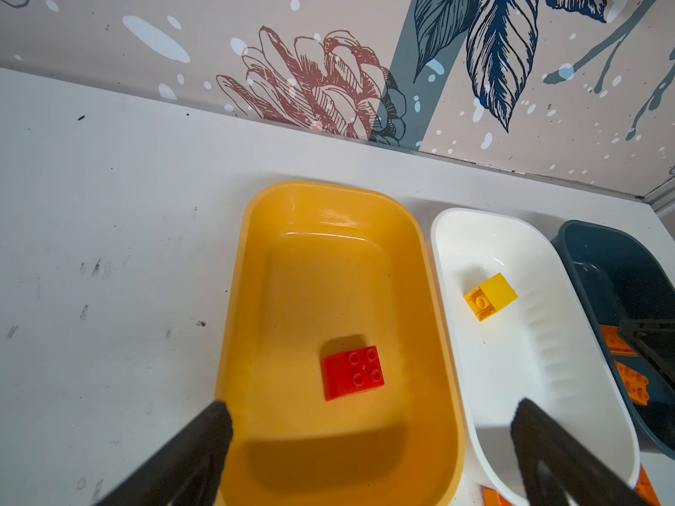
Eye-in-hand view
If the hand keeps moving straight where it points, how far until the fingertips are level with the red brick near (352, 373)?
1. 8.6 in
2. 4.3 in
2
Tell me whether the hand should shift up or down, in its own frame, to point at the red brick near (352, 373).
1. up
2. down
2
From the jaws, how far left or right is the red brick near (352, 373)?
left: 0.6 in
